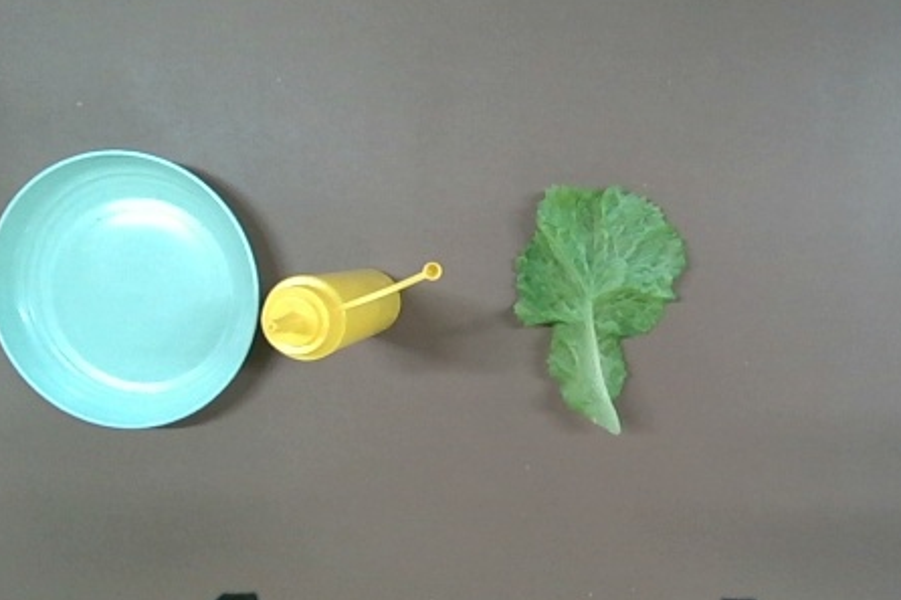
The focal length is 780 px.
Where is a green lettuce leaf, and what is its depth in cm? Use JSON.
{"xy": [598, 267], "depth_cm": 54.4}
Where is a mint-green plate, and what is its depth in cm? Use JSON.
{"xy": [124, 289], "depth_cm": 57.2}
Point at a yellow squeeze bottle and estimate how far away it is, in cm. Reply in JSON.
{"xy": [312, 314], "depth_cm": 42.1}
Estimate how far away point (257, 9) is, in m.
0.553
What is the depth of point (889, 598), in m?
0.584
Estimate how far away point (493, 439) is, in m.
0.582
